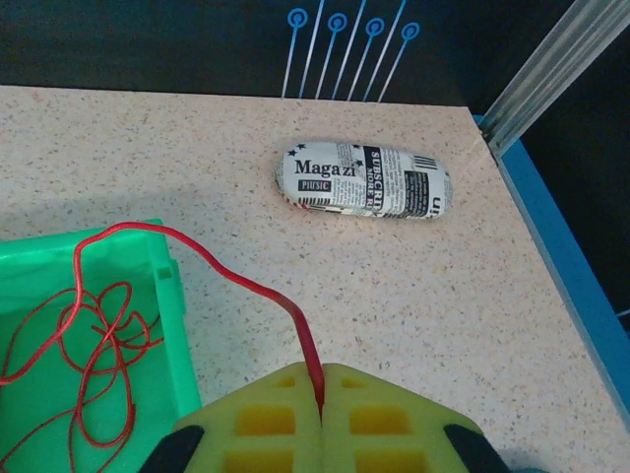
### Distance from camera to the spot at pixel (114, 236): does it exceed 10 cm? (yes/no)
Yes

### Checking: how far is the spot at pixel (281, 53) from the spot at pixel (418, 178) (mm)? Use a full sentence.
The vector from the spot at pixel (281, 53) to the spot at pixel (418, 178) has a length of 174 mm.

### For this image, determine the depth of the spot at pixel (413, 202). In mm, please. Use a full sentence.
The z-distance from the camera to the spot at pixel (413, 202) is 337 mm.

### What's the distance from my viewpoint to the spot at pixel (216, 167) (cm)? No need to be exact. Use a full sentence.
From the lens, the spot at pixel (216, 167) is about 34 cm away.

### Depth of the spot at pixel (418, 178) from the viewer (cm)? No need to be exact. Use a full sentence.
The spot at pixel (418, 178) lies at roughly 34 cm from the camera.

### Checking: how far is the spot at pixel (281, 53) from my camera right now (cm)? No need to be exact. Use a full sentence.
Along the camera's viewing axis, the spot at pixel (281, 53) is 36 cm out.

